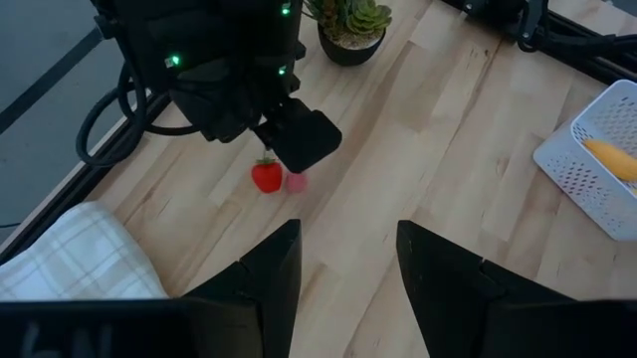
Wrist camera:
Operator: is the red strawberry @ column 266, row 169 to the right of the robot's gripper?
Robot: no
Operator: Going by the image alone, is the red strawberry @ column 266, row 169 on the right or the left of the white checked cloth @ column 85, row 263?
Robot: right
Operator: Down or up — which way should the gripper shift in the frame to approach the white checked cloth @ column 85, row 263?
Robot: down
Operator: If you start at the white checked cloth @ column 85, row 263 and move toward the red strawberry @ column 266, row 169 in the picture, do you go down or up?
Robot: up
